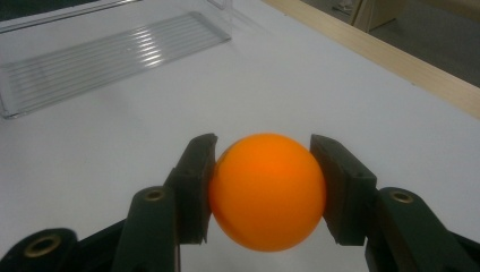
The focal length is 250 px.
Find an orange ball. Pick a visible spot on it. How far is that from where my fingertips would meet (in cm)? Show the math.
Where the fingertips would meet: at (259, 150), depth ≈ 11.2 cm
Orange ball: at (267, 194), depth ≈ 6.8 cm
Ahead = object depth - fingertip depth = 6.8 - 11.2 = -4.4 cm
Right of the fingertips ≈ -0.1 cm
Down from the fingertips ≈ 1.0 cm
Straight-line distance = √(ahead² + right² + down²) = √((-4.4)² + (-0.1)² + 1.0²) = 4.5 cm
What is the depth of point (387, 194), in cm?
6.6
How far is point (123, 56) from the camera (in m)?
0.284
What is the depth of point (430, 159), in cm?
20.9
